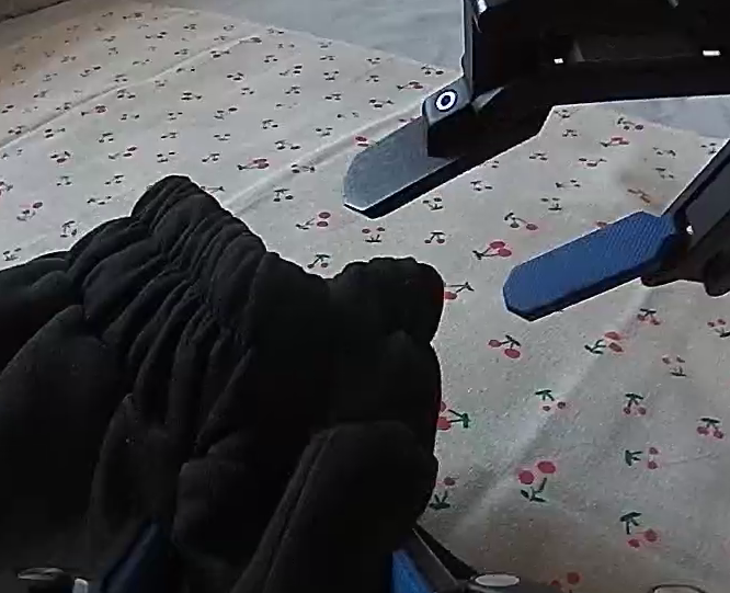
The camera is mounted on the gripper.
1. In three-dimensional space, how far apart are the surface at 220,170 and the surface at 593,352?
Approx. 9.1 inches
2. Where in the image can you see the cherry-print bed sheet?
679,435
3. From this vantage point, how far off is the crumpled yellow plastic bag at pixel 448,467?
Crumpled yellow plastic bag not found
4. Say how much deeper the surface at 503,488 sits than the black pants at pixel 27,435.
Approx. 3.7 inches
